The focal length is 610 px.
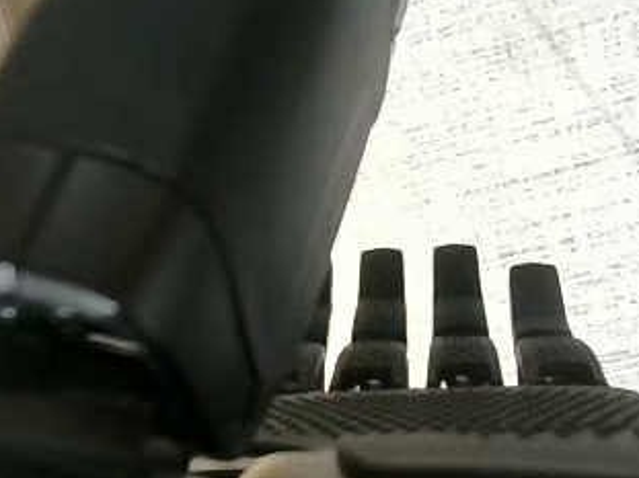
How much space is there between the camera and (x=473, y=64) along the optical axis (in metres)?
0.564

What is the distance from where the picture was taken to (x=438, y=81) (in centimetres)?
57.4

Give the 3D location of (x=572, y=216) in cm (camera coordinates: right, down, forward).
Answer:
(24.3, -2.2, 57.9)

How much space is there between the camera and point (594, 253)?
0.582 m

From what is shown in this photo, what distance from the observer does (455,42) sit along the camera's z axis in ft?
1.848

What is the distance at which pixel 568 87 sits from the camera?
55.2 cm

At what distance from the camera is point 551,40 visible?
545mm

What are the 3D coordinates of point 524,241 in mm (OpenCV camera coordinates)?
(201, 2, 593)

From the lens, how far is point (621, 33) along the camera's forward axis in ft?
1.747

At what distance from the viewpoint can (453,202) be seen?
599mm

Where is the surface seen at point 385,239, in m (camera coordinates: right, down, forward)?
(0.067, 0.000, 0.622)

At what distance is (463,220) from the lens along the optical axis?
0.601 m
